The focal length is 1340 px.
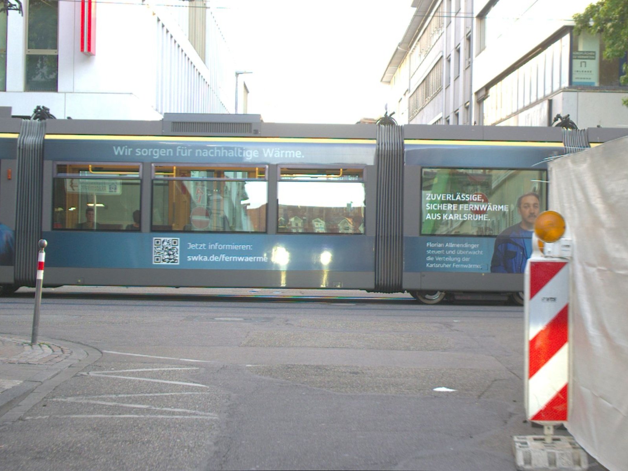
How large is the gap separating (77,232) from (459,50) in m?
44.8

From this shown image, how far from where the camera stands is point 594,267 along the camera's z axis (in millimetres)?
8241

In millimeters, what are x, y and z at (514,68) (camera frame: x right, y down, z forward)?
(7003, -5791, 46952)

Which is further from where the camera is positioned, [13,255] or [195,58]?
[195,58]

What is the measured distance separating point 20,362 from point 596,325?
7.62 m

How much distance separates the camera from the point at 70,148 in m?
24.6

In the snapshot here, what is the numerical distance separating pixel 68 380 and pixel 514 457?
5162mm

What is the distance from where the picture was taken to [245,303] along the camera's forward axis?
25189mm

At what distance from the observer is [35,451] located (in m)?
9.06

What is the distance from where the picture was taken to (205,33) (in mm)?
54185

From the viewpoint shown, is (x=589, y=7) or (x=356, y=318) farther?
(x=589, y=7)

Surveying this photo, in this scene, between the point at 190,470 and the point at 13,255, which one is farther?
the point at 13,255

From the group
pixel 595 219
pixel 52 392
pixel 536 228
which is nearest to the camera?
pixel 595 219

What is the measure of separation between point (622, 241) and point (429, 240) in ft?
56.0

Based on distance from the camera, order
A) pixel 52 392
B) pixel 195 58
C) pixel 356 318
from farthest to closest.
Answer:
pixel 195 58, pixel 356 318, pixel 52 392

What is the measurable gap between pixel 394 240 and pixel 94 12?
1381 centimetres

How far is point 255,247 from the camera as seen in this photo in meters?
24.5

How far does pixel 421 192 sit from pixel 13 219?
7.46 m

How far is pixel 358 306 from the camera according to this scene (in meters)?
24.6

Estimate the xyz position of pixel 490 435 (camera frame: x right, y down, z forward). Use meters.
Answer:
(1.30, 1.47, 9.92)

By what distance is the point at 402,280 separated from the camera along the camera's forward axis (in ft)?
80.5

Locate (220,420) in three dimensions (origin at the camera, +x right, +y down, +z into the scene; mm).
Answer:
(-726, 1430, 10445)

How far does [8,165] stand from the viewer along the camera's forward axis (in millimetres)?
24618
